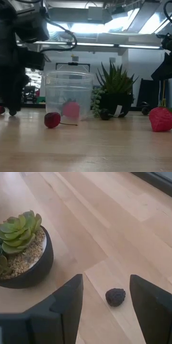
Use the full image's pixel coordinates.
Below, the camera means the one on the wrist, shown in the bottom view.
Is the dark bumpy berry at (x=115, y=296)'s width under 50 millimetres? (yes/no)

yes

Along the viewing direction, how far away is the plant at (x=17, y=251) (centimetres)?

About 19 centimetres from the camera.

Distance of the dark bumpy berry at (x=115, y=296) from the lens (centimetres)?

The camera is 20 centimetres from the dark bumpy berry at (x=115, y=296).

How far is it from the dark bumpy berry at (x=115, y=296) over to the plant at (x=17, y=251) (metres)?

Roughly 0.14 metres in a straight line.

